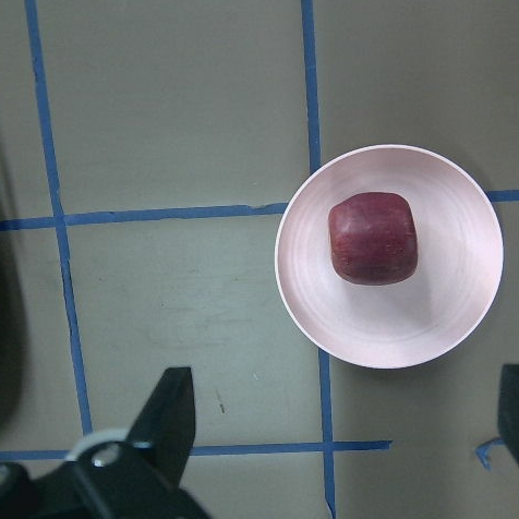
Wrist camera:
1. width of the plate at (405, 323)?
approximately 197 millimeters
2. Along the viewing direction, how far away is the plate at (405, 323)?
approximately 470 millimeters
